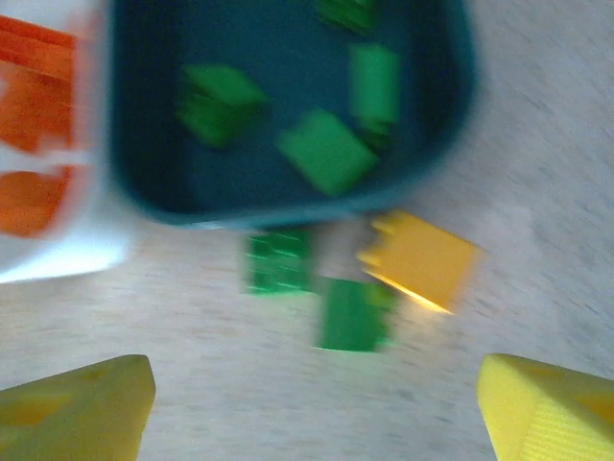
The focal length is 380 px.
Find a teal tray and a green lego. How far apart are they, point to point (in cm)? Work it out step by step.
Teal tray: at (184, 182), depth ≈ 21.7 cm
Green lego: at (331, 157), depth ≈ 19.3 cm
Offset across the image ≈ 8.4 cm
Depth offset = 21.7 - 19.3 = 2.4 cm
Distance = sqrt(offset across the image^2 + depth offset^2) = sqrt(8.4^2 + 2.4^2) = 8.7 cm
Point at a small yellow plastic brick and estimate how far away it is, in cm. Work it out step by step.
Pixel: (414, 256)
Edge pixels: (377, 241), (462, 281)
Apparent size = sqrt((462 - 377)^2 + (281 - 241)^2) = 94 px
True size ≈ 4.0 cm
Depth = focal length * true size / apparent size = 380 * 4.0 / 94 = 16.2 cm
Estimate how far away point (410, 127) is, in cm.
20.5
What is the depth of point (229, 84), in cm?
20.9
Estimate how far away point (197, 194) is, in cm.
21.9
